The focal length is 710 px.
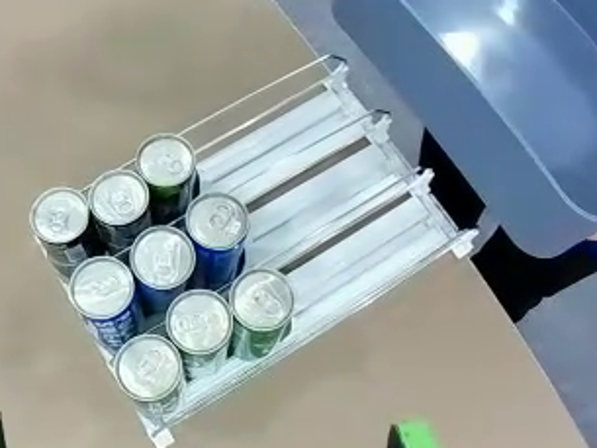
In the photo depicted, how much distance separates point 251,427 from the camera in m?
0.651

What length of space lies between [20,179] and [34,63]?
0.501 ft

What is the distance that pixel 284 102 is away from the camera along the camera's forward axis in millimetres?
783

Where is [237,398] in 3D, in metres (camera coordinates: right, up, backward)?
(-0.055, -0.165, -0.662)

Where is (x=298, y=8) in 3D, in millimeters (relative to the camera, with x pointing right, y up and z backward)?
(14, 604, -1955)

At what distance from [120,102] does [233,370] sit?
0.339 metres

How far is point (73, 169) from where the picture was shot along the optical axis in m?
0.758

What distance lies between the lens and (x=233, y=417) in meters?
0.655

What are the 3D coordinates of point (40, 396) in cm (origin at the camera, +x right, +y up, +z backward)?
(-25.3, -17.3, -66.2)

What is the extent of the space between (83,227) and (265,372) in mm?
225

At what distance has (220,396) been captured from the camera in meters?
0.657

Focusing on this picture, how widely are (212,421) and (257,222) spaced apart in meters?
0.204

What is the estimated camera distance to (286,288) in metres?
0.556

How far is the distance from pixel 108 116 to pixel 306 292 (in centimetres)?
30.3

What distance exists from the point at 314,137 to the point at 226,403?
292 mm

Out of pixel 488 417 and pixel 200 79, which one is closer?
pixel 488 417

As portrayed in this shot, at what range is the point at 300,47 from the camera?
81.4cm

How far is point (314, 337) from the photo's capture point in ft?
2.224

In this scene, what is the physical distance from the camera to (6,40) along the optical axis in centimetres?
81.2
